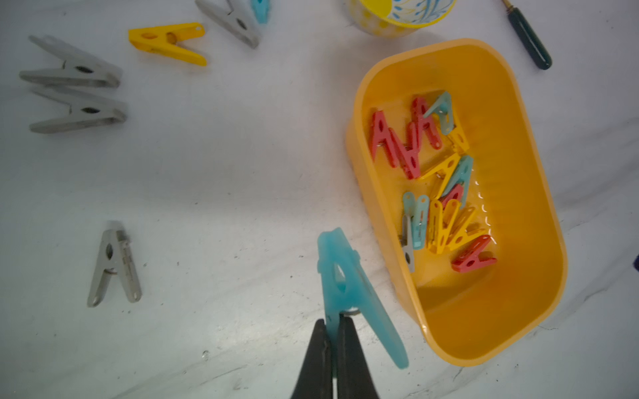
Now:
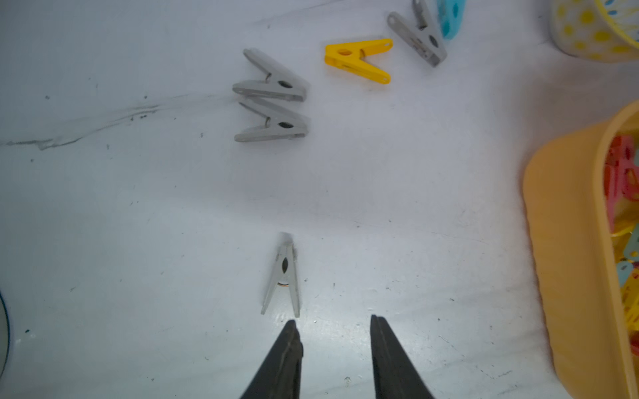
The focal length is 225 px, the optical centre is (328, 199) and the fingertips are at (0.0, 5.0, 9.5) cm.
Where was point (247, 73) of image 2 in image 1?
[45, 61]
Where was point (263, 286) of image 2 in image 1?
[92, 277]
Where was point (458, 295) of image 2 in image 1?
[306, 251]
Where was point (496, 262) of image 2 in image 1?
[337, 216]
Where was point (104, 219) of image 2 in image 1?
out of view
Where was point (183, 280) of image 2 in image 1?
out of view
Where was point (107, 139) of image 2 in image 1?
out of view
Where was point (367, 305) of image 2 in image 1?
[217, 277]
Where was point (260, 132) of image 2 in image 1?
[60, 119]
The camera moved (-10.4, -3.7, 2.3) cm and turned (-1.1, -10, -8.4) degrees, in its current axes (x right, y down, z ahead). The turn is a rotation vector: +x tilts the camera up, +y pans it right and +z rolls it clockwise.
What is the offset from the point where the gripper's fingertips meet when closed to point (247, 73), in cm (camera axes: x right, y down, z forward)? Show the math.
In image 1: (45, 61)
Lens distortion: small
Without the rotation = (45, 61) rotated by (1.1, 10, 8.4) degrees = (145, 47)
Shift in x = 145 - 247 = -102 px
Pixels from centre = 145 - 328 = -183 px
Depth = (focal length × move right - pixels from centre × move ahead) / shift = (225 × (-10.4) - (-183) × 2.3) / (-102) = (-2340 - (-420.9)) / (-102) = -1919.1 / (-102) = 18.8 cm
Right of the camera ≈ -6.8 cm
Down from the camera ≈ -10.0 cm
From the fingertips = (right, down, depth) - fingertips = (-6.8, -10.0, 18.8) - (0.0, 5.0, 9.5) = (-6.8, -15.0, 9.3) cm
Between the fingers? no
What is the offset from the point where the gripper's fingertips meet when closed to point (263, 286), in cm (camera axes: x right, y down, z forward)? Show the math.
In image 1: (92, 277)
Lens distortion: small
Without the rotation = (92, 277) rotated by (1.1, 10, 8.4) degrees = (156, 234)
Shift in x = 156 - 263 = -107 px
Pixels from centre = 156 - 328 = -172 px
Depth = (focal length × move right - pixels from centre × move ahead) / shift = (225 × (-10.4) - (-172) × 2.3) / (-107) = (-2340 - (-395.6)) / (-107) = -1944.4 / (-107) = 18.2 cm
Right of the camera ≈ -5.3 cm
Down from the camera ≈ 6.6 cm
From the fingertips = (right, down, depth) - fingertips = (-5.3, 6.6, 18.2) - (0.0, 5.0, 9.5) = (-5.3, 1.6, 8.7) cm
Between the fingers? no
